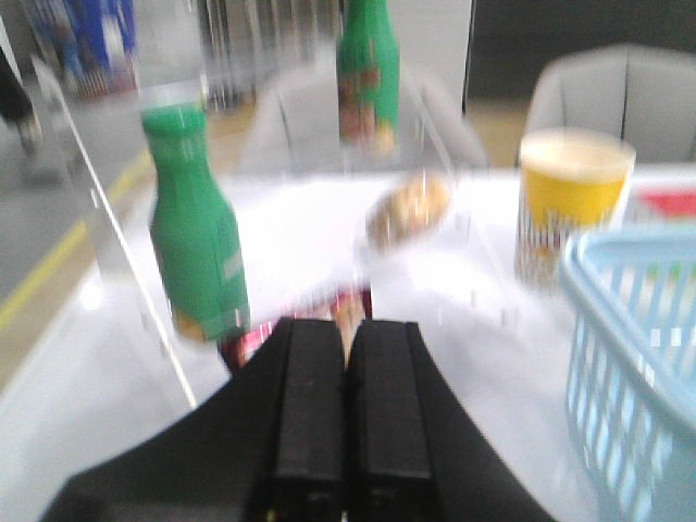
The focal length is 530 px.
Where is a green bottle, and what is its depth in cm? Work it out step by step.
Location: (194, 234)
Opposite edges: (173, 105), (212, 339)
Apparent span = √((212 - 173)² + (339 - 105)²) = 237 px
Real span ≈ 18.9 cm
Depth = focal length · real span / apparent span = 530 · 18.9 / 237 = 42.3 cm
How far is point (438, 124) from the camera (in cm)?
106.5
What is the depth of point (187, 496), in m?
0.060
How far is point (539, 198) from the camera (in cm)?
60.6
